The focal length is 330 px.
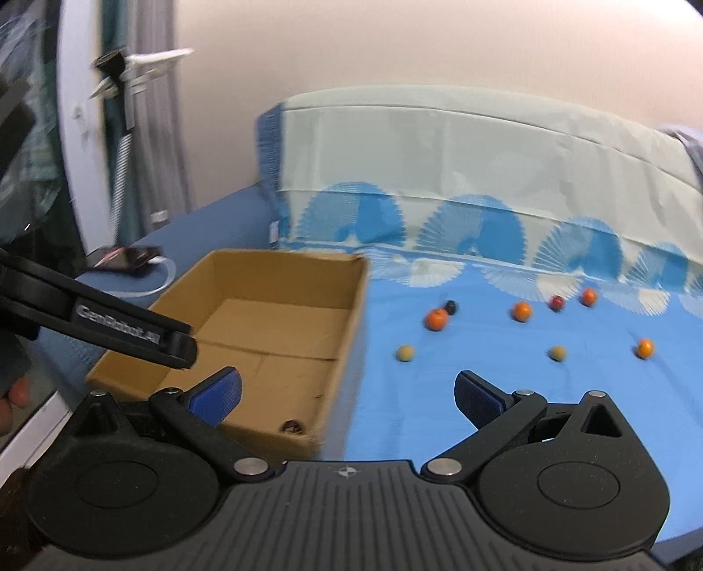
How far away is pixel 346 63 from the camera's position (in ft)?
2.542

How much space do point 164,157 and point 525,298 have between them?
1149 mm

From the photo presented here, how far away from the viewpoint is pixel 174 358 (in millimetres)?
126

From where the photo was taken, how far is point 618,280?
2.136ft

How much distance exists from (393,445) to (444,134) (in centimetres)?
65.5

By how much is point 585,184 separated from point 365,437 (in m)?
0.749

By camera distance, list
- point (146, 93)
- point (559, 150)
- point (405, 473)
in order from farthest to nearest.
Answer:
point (146, 93) → point (559, 150) → point (405, 473)

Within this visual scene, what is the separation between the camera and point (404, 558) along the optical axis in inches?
1.38

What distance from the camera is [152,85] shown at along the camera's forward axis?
76.9 cm

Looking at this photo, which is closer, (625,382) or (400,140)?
(625,382)

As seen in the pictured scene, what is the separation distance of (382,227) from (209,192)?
718mm

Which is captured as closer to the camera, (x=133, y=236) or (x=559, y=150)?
(x=559, y=150)

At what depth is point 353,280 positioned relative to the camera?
0.542 m

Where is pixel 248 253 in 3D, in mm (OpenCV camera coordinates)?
(-175, -71, 557)

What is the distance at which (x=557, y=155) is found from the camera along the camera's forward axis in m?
0.618

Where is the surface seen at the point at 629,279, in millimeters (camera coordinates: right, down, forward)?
(751, -40, 641)

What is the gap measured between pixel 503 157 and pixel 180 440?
0.797 metres

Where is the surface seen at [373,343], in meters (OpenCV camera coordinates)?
(0.040, 0.082, 0.543)

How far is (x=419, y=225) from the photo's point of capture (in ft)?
2.480

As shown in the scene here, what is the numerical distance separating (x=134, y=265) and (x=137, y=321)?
0.394 m

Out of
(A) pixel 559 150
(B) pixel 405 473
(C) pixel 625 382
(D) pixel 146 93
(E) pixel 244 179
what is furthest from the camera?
(E) pixel 244 179

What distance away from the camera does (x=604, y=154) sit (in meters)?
0.575

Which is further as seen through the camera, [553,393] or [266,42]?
[266,42]
